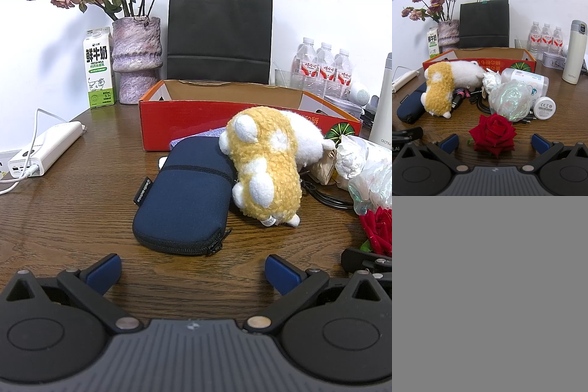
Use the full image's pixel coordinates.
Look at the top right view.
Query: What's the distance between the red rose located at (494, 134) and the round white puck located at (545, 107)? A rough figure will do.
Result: about 106 millimetres
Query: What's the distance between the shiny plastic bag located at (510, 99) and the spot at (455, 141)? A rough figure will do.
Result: about 83 millimetres
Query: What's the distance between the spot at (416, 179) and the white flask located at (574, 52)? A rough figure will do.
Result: about 425 millimetres
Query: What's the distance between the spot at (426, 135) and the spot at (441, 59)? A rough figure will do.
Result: about 319 millimetres
